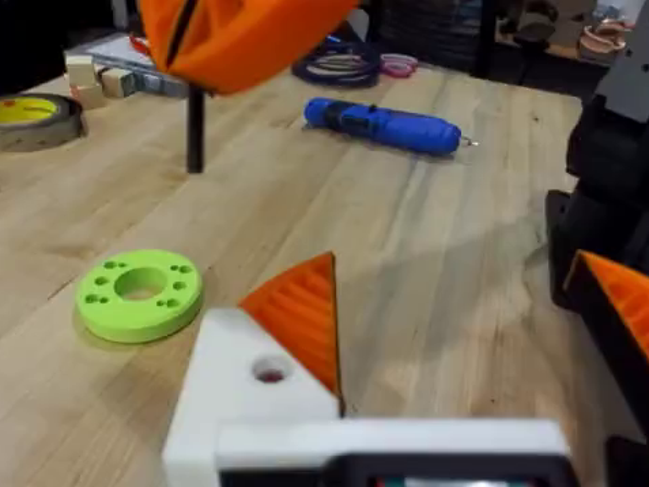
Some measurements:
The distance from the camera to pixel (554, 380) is 0.355 meters.
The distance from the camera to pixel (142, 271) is 0.392 meters.
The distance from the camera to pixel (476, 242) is 0.486 meters.
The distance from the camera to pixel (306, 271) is 0.177 meters.
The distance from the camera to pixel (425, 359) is 0.361 meters.
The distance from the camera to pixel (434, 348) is 0.370 meters.
